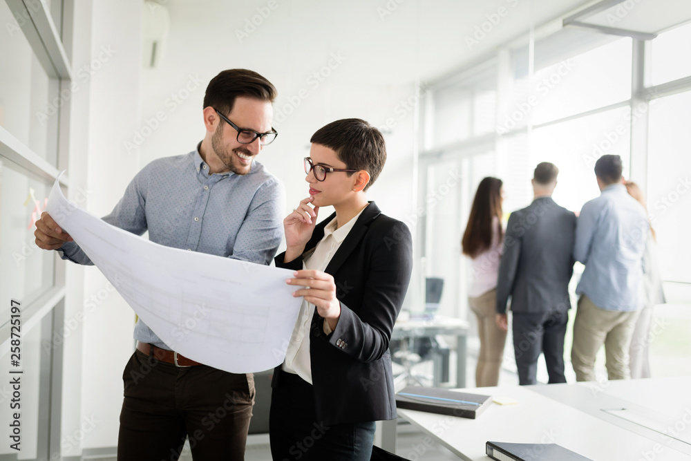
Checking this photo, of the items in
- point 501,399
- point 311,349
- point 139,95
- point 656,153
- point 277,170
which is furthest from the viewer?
point 277,170

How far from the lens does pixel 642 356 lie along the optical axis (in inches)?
83.9

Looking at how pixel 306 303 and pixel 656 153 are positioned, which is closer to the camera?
pixel 306 303

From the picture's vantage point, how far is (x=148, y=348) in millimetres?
1423

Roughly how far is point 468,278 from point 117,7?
3.18m

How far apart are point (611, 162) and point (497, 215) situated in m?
1.07

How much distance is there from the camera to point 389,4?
3.96 m

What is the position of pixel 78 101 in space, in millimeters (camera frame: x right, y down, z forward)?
(-1477, -711, 2738)

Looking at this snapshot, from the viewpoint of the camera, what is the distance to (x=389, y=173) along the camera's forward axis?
4.04 m

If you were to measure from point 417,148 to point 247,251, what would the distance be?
120 inches

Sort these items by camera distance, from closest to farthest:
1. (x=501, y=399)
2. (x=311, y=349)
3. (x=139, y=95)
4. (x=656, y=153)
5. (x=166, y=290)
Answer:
(x=166, y=290) < (x=311, y=349) < (x=501, y=399) < (x=656, y=153) < (x=139, y=95)

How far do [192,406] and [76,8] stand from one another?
7.97ft

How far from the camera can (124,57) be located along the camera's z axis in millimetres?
2994

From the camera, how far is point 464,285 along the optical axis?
164 inches

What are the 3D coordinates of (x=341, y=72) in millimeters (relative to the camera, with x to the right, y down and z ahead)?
(-35, -1241, 3883)

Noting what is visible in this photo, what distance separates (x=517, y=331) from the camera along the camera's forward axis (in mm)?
3611

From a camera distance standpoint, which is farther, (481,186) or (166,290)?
(481,186)

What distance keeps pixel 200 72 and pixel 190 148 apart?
55 centimetres

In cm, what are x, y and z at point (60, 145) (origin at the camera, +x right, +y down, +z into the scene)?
(-141, -42, 245)

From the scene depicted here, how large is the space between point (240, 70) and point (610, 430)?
5.24 ft

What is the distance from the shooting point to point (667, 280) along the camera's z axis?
6.73ft

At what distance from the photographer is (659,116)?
6.71ft

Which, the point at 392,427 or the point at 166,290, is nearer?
the point at 166,290
